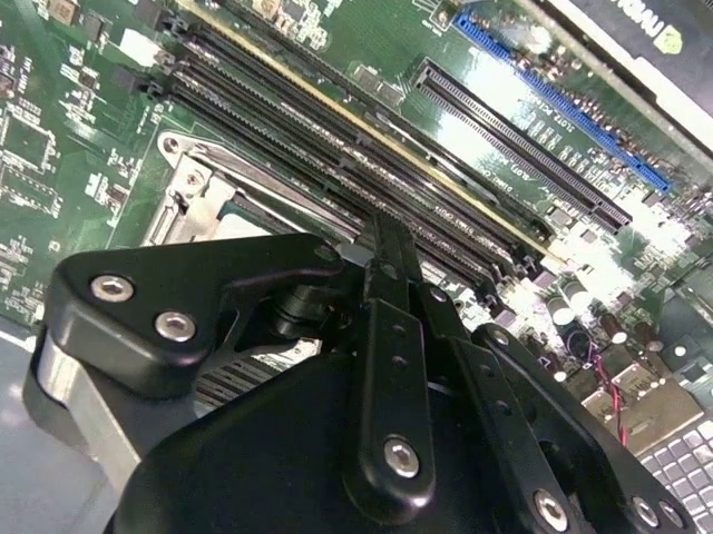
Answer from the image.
**Pixel (242, 220) vs pixel (372, 256), which is nearer the lens? Reply in plain English.**
pixel (372, 256)

**Along the viewing direction, how far away is pixel (159, 58)? Reply in plain English.**
130 millimetres, roughly.

**What depth does the camera see pixel (501, 170) at? Reply in plain English.**
Around 157 millimetres.

**Say whether pixel (279, 48) sits closer to the lens than pixel (467, 238) does.**
Yep.

**Along the viewing direction, how far away is pixel (35, 30)? Reply in plain English.**
Maybe 142 millimetres.

